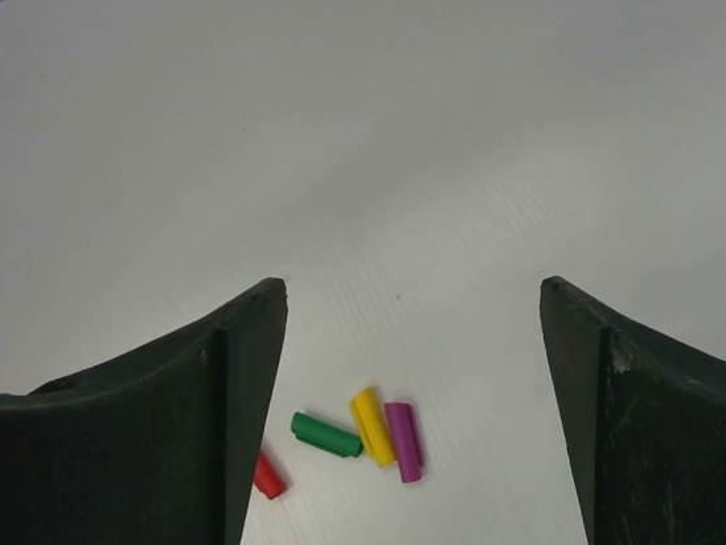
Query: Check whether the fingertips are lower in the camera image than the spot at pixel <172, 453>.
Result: No.
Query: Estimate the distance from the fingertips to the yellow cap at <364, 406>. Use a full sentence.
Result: The Euclidean distance from the gripper fingertips to the yellow cap at <364, 406> is 15.8cm.
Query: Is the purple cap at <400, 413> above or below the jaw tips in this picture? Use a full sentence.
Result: The purple cap at <400, 413> appears below the jaw tips in the picture.
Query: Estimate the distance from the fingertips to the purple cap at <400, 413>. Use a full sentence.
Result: The Euclidean distance from the gripper fingertips to the purple cap at <400, 413> is 15.3cm.
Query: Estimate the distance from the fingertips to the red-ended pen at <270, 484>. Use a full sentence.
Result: The Euclidean distance from the gripper fingertips to the red-ended pen at <270, 484> is 19.4cm.
